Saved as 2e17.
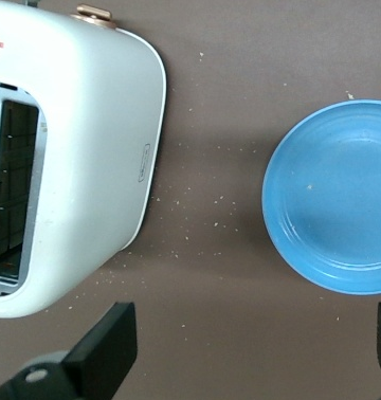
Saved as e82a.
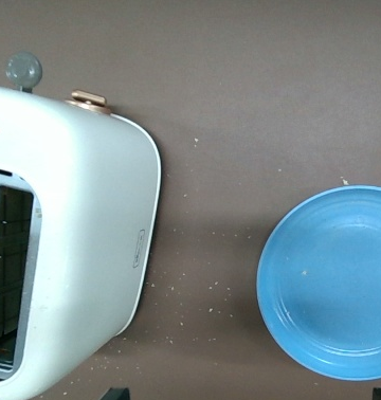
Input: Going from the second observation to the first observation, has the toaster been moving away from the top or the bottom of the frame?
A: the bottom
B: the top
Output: A
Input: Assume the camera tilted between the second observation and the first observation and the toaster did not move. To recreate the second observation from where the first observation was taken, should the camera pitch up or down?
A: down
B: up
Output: B
